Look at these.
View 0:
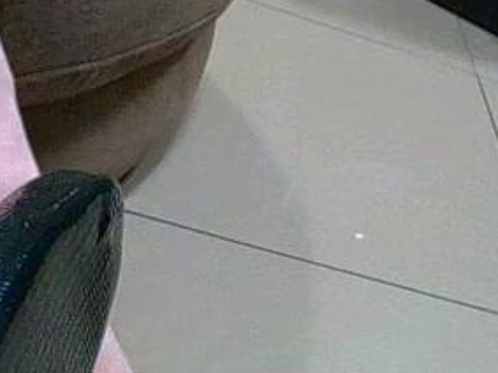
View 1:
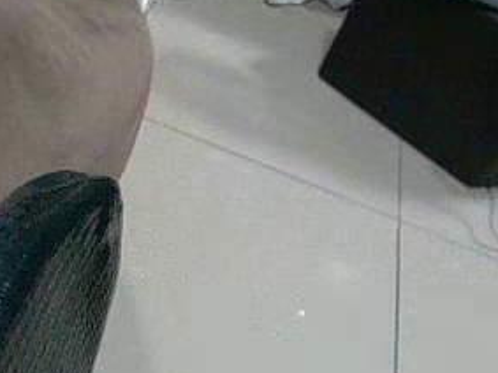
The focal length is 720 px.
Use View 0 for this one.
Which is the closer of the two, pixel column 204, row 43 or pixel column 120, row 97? pixel column 120, row 97
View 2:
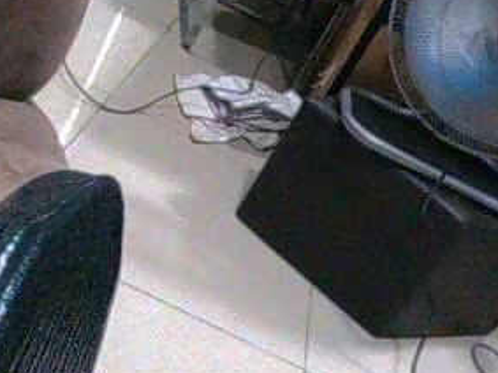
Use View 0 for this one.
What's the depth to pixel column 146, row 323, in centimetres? 63.9
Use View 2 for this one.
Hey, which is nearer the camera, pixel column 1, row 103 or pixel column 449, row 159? pixel column 1, row 103
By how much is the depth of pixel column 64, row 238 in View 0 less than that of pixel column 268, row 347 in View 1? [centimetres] 88.9
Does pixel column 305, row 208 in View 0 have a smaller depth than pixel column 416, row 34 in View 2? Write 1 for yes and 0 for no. 1
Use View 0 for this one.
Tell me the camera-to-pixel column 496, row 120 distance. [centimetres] 108.5
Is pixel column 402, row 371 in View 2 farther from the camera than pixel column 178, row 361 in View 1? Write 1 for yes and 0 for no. 1
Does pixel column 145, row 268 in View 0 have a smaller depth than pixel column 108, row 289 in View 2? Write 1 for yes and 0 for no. 0
